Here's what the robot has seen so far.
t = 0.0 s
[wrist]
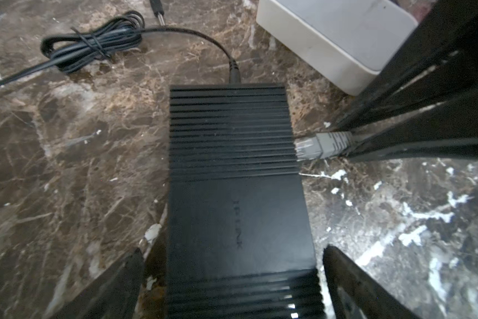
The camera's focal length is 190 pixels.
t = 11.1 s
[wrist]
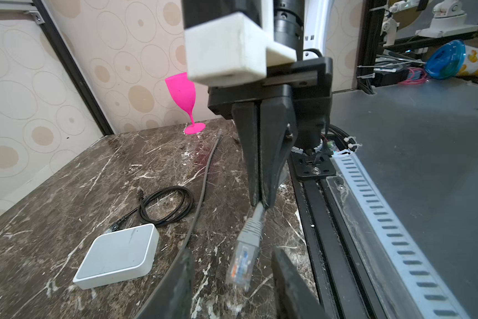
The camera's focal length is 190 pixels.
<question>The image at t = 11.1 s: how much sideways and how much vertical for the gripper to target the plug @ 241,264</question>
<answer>Right 1cm, down 1cm.</answer>
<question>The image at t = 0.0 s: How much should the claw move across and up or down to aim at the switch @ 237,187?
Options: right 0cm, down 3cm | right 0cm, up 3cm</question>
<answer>right 0cm, up 3cm</answer>
